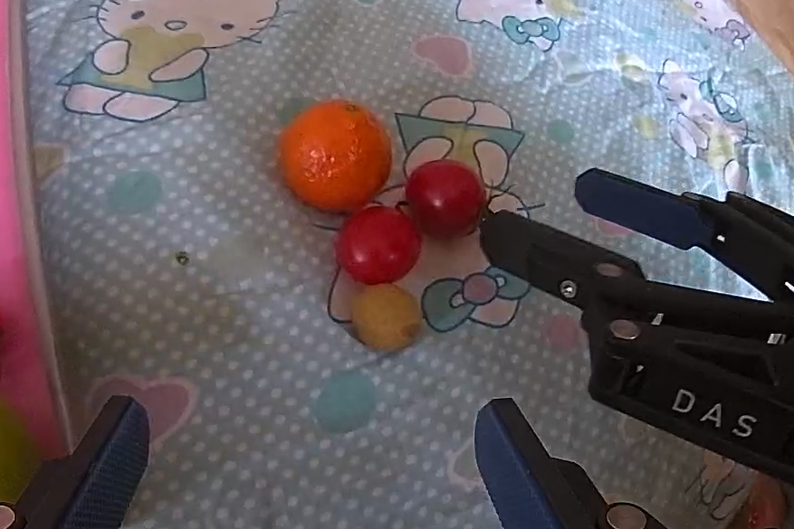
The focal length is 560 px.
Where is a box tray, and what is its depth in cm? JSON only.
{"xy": [22, 19], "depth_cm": 21.3}
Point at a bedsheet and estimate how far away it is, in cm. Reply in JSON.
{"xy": [239, 19], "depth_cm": 25.6}
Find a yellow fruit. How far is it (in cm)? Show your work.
Location: (386, 314)
Opposite edges: (351, 322), (420, 314)
Apparent size = √((420 − 351)² + (322 − 314)²) = 69 px
Physical size ≈ 2.4 cm
Distance from the camera = focal length × physical size ÷ apparent size = 560 × 2.4 ÷ 69 = 19.5 cm
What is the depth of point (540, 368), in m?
0.199
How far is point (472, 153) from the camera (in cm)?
24.5
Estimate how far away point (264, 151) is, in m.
0.225
